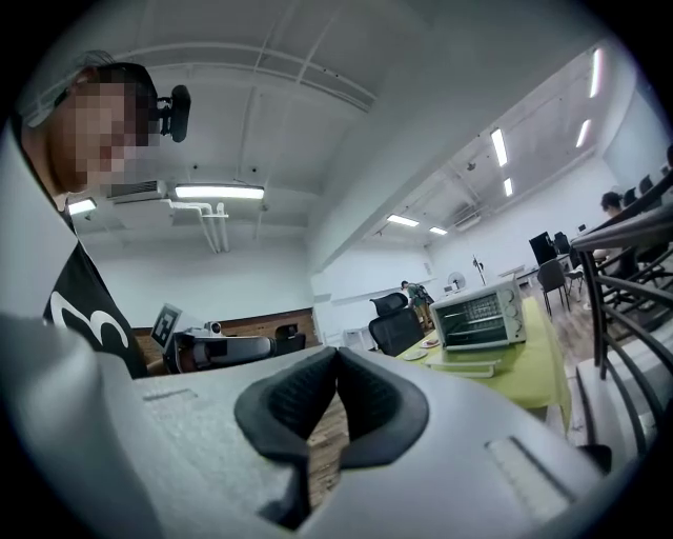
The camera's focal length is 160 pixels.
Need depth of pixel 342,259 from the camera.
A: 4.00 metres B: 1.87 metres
A
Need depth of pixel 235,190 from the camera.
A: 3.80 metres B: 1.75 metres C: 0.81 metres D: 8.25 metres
B
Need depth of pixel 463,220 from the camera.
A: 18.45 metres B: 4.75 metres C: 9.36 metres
B
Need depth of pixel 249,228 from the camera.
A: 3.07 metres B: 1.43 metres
A
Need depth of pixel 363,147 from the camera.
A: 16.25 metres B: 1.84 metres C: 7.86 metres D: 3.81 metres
B
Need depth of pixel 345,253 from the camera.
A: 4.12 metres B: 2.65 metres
A
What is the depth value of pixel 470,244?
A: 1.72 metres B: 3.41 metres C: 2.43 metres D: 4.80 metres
D
